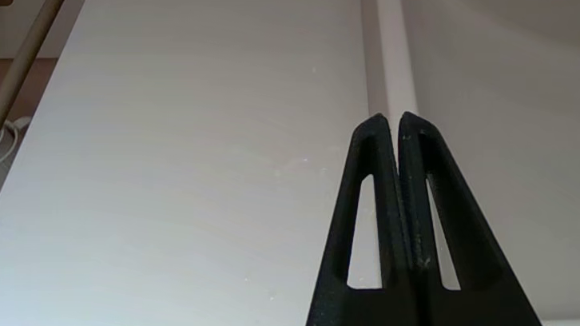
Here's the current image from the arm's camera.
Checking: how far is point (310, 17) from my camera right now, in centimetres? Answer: About 40.5 centimetres
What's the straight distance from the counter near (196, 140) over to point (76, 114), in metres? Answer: About 0.082 metres
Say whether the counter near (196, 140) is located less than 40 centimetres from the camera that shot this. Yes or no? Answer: Yes
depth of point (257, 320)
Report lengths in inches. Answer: About 10.1 inches
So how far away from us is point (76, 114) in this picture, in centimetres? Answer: About 34.7 centimetres
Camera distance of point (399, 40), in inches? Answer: About 11.6 inches
